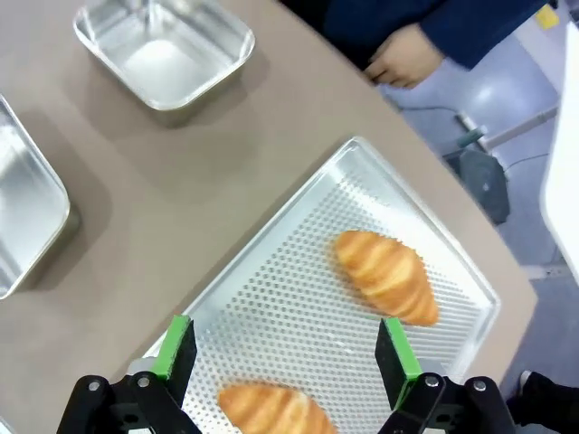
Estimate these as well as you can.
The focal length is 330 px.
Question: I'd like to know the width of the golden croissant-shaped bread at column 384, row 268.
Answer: About 6.6 centimetres

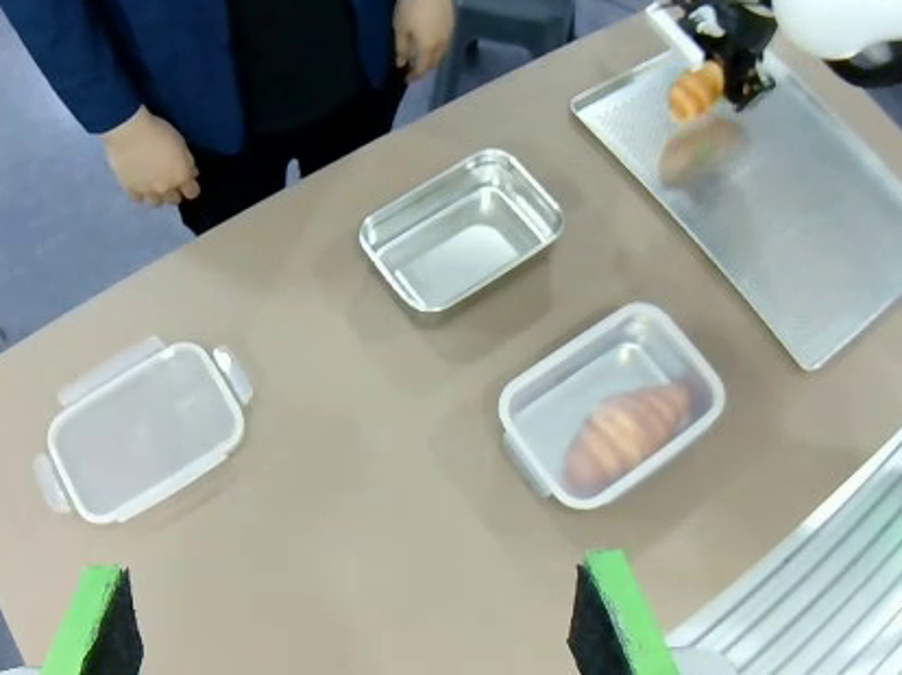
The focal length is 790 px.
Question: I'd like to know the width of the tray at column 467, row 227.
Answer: About 12.0 centimetres

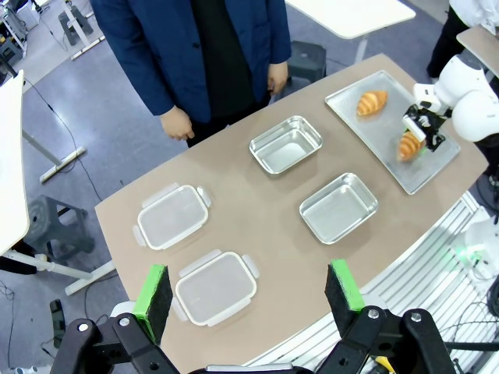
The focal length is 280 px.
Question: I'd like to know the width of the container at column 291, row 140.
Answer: About 12.2 centimetres

